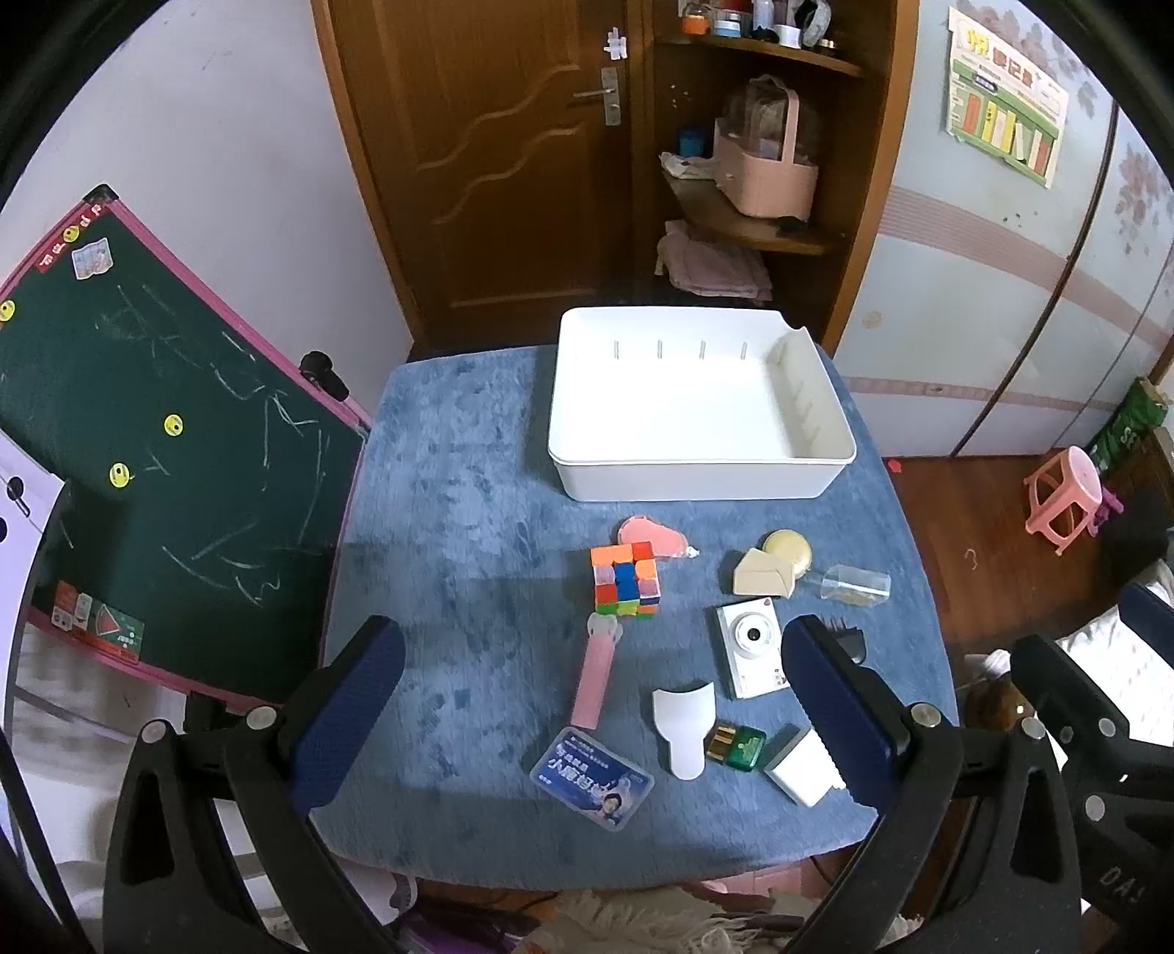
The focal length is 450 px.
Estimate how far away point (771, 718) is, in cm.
34.4
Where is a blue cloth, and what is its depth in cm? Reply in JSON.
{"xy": [467, 541], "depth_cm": 46.0}
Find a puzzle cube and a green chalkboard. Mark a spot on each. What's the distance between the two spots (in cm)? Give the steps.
Puzzle cube: pixel (625, 581), depth ≈ 37.4 cm
Green chalkboard: pixel (218, 541), depth ≈ 41.6 cm
Gap across the image ≈ 48.9 cm
Depth gap = 41.6 - 37.4 = 4.2 cm
Total distance = √(gap across the image² + depth gap²) = √(48.9² + 4.2²) = 49.1 cm
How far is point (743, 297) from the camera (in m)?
1.052
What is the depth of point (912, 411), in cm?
106.8
